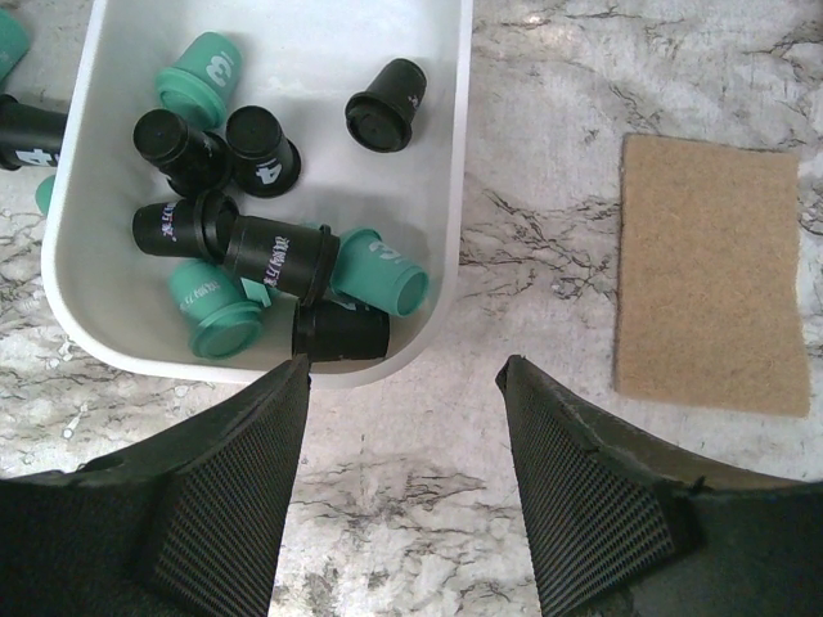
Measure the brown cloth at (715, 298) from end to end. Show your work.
Real size ~ 14.6 cm
Endpoints: (711, 404), (721, 146)
Size in pixels = sqrt((721 - 711)**2 + (404 - 146)**2) = 258 px
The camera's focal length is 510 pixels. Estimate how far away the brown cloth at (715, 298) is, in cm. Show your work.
Distance = focal length * real size / size in pixels = 510 * 14.6 / 258 = 28.9 cm
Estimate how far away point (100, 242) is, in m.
0.218
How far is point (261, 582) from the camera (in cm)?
10.1
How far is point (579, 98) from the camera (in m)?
0.294
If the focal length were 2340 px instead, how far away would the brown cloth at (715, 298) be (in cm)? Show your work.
Distance = focal length * real size / size in pixels = 2340 * 14.6 / 258 = 132.4 cm
